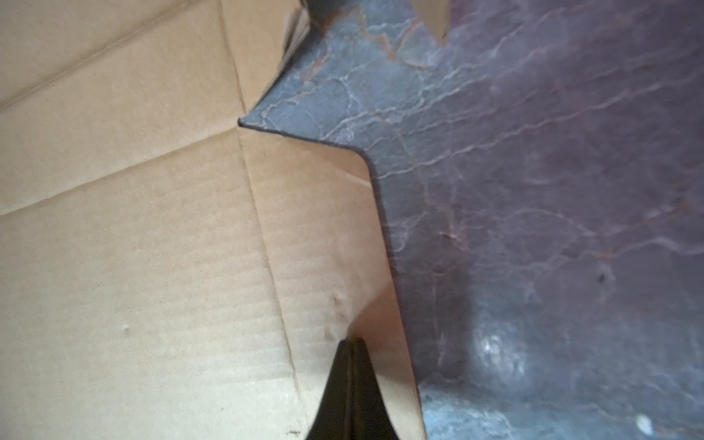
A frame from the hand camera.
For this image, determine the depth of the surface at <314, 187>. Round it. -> 0.09m, roughly.
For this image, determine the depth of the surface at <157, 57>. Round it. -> 0.10m, roughly.
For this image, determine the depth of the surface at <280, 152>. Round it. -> 0.10m, roughly.
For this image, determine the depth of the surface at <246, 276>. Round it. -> 0.10m, roughly.
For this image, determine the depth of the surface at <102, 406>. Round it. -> 0.13m, roughly.
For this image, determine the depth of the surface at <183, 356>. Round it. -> 0.11m, roughly.
